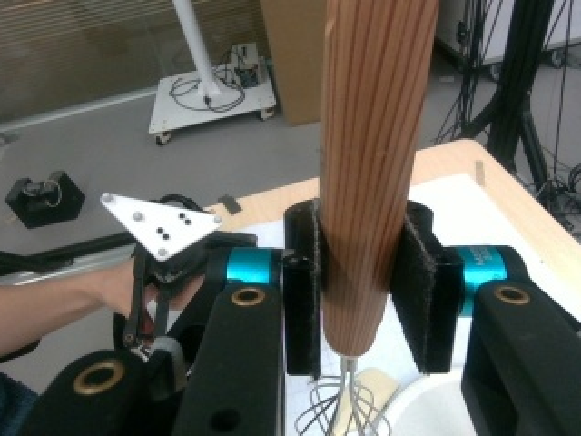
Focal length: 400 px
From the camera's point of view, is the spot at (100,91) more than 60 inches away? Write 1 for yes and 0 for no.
1
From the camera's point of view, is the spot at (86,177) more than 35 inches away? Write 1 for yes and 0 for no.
1
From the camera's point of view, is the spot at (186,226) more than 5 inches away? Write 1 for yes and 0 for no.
1
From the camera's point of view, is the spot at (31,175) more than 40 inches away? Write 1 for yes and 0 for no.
1
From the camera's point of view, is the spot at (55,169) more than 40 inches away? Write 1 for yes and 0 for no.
1
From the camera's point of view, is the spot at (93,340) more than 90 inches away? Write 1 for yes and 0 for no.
0
